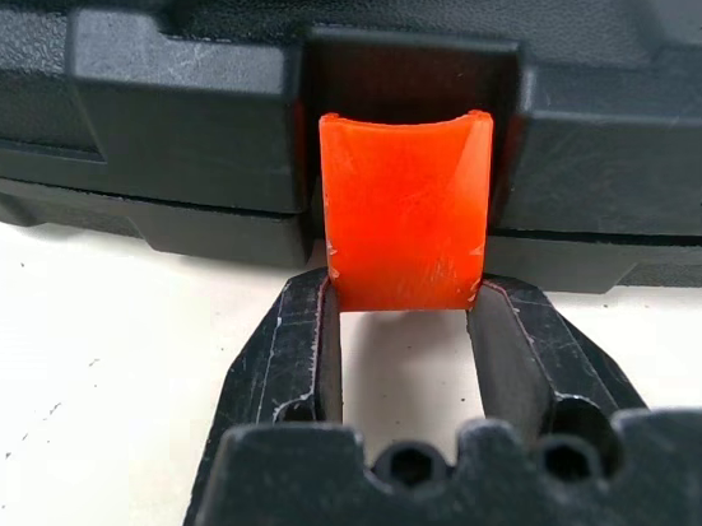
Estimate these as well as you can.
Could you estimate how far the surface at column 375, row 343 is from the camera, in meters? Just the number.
0.113
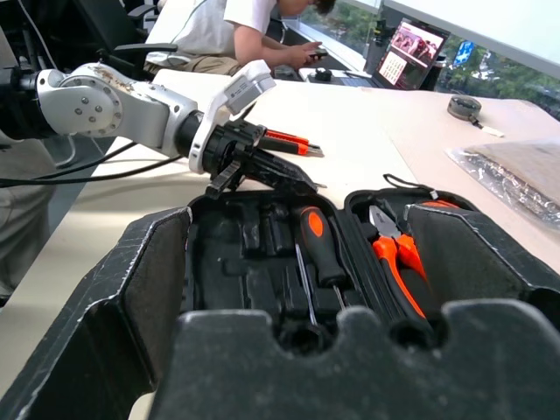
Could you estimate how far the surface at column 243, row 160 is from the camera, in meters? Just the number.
0.318
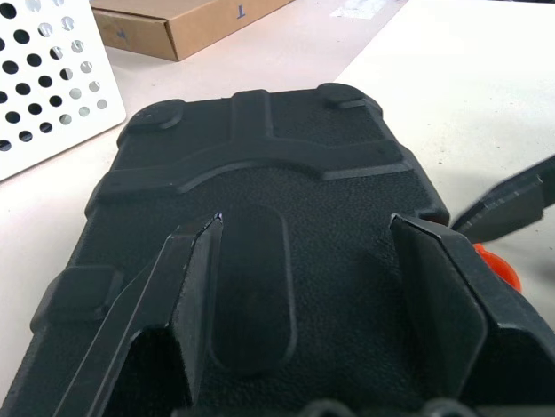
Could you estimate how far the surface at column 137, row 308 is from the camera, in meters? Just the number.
0.062
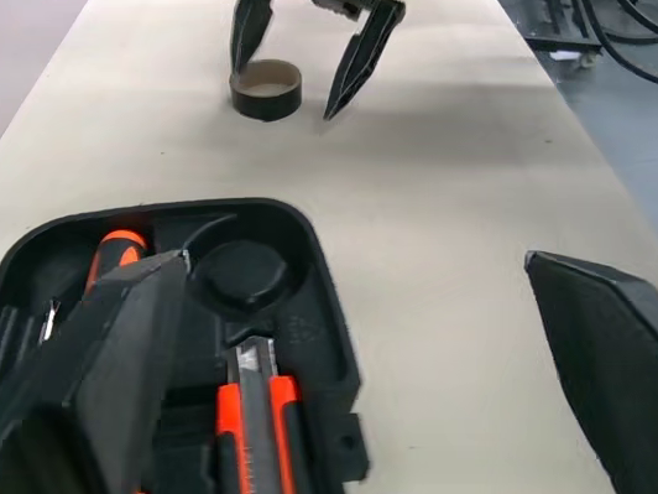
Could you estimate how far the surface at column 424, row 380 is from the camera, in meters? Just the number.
0.197
